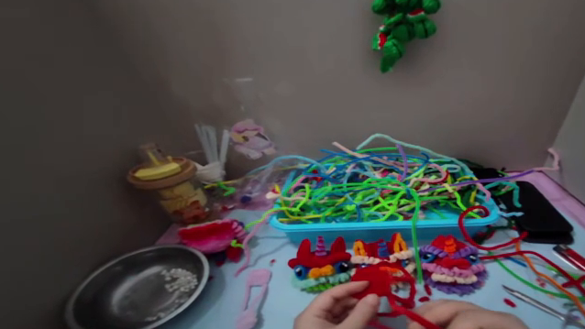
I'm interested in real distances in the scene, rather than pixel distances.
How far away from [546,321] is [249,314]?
1.191 ft

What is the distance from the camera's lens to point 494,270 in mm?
348

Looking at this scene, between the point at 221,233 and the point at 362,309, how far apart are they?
27.2 cm

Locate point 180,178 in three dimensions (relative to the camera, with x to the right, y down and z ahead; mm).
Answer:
(-161, 29, 497)

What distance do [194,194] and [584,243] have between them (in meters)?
0.634

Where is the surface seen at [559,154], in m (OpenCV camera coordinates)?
(0.524, -0.028, 0.460)

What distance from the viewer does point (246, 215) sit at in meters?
0.586

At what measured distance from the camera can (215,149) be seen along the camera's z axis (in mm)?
653

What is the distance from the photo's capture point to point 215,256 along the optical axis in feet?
1.576

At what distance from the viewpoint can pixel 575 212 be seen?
40.9 cm

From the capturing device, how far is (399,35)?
1.244 feet

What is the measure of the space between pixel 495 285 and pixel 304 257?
267 millimetres

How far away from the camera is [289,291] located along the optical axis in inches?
16.01

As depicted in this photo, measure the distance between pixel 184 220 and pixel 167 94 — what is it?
34.0 centimetres

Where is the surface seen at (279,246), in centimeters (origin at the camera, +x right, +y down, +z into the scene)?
(-1.8, 18.2, 49.7)

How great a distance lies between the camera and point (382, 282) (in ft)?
0.947

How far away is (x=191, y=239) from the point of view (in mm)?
484
